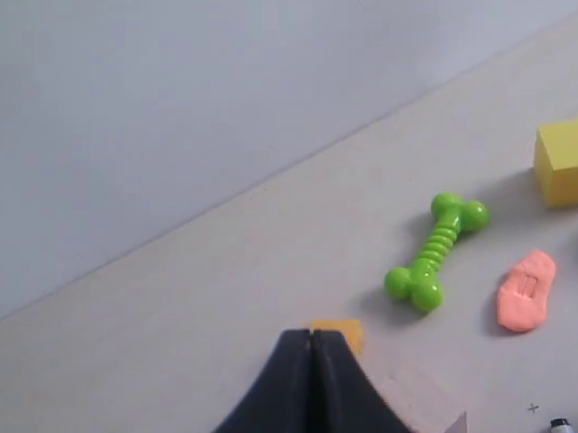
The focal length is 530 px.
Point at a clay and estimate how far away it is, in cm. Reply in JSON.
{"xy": [525, 292], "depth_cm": 48.4}
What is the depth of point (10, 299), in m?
0.621
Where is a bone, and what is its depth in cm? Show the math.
Location: (436, 251)
Edges: (406, 301), (463, 201)
Apparent span = sqrt((463 - 406)^2 + (301 - 201)^2) = 115 px
Actual span: about 11.9 cm
Distance from the camera = focal length * actual span / apparent span = 530 * 11.9 / 115 = 54.8 cm
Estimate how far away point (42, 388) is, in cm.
57.1
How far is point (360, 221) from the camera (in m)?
0.594
